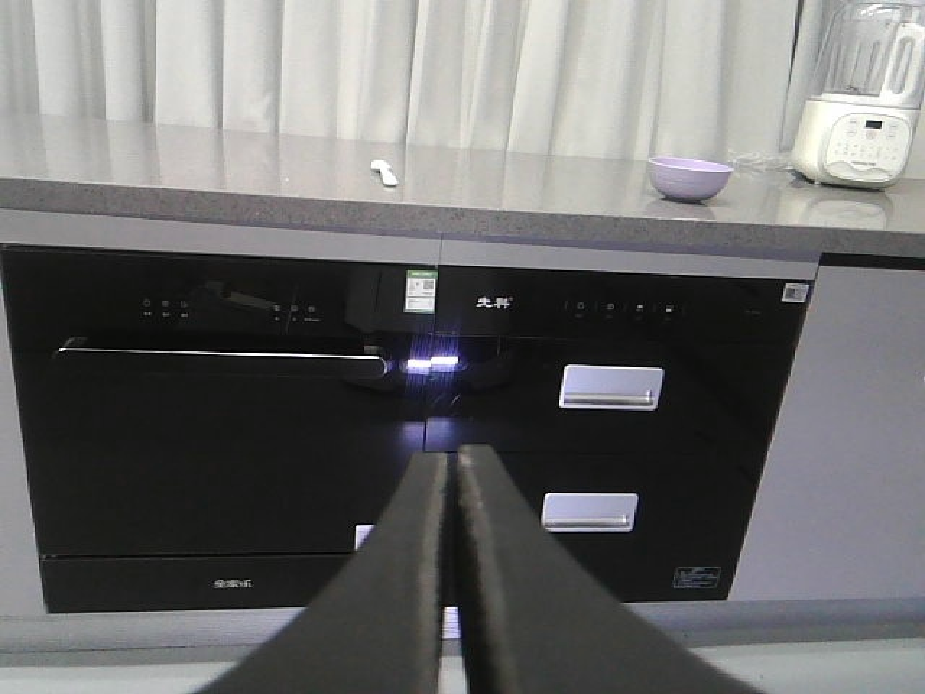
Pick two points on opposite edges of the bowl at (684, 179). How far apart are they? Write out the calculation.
True size ≈ 11.5 cm
Edge pixels: (649, 175), (725, 184)
Size in the image = √((725 − 649)² + (184 − 175)²) = 77 px
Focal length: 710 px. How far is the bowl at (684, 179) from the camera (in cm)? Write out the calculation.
Distance from the camera = focal length × true size / size in the image = 710 × 11.5 / 77 = 106.0 cm
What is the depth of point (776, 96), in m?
1.622
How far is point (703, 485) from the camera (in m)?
1.222
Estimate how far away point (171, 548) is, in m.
1.102
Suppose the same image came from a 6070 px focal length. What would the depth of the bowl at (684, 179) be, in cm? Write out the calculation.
Distance from the camera = focal length × true size / size in the image = 6070 × 11.5 / 77 = 906.6 cm
